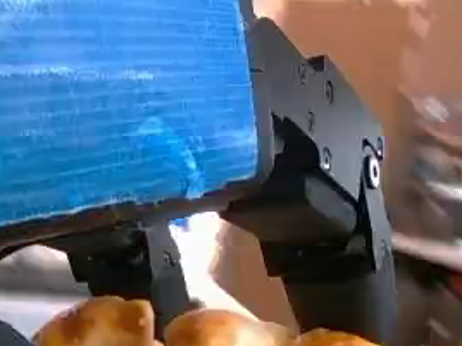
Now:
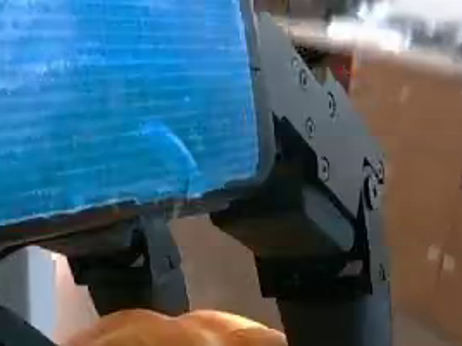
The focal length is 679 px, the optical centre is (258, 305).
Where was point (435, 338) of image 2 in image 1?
out of view
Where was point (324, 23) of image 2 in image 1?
[456, 246]
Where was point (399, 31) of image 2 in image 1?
out of view
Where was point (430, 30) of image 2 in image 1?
out of view
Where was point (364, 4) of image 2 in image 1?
out of view
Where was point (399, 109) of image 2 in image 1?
out of view
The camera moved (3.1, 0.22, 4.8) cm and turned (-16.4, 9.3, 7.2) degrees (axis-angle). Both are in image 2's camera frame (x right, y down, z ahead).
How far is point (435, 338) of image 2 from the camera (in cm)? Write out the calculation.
Match in image 1: out of view, so can't triangulate
Depth by eye: about 204.0 cm
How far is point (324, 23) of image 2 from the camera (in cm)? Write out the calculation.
Match in image 1: (456, 246)
Lens distortion: small
Corrected for the turn = (456, 246) rotated by (16.4, -9.3, -7.2) degrees = (329, 26)
Shift in x = 329 - 324 = 5 px, too small to triangulate
Depth by eye: about 286.7 cm
